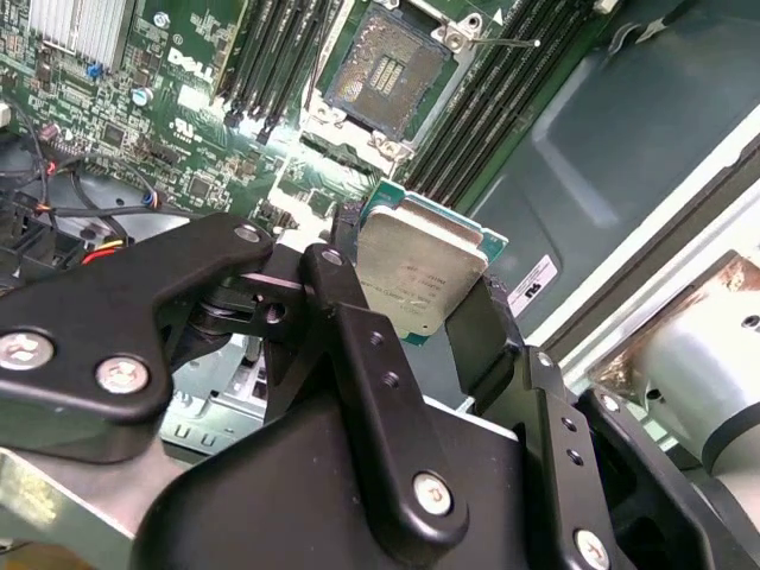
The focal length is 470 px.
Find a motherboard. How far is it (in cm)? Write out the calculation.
Location: (267, 112)
Edges: (30, 116), (537, 116)
Size in the image = 537 − 30 = 507 px
Actual size ≈ 30.7 cm
Distance from the camera = focal length × actual size ÷ size in the image = 470 × 30.7 ÷ 507 = 28.5 cm
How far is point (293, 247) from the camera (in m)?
0.12
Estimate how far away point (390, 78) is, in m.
0.27
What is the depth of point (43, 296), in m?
0.07
